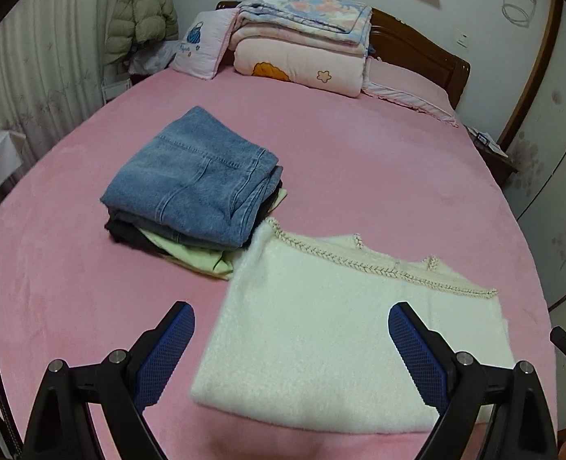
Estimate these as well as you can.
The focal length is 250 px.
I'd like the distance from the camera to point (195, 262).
37 cm

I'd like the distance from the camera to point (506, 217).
65 cm

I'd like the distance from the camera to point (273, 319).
34 cm

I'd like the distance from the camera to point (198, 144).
46 cm

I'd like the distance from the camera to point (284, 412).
25 cm

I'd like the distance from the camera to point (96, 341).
28 cm

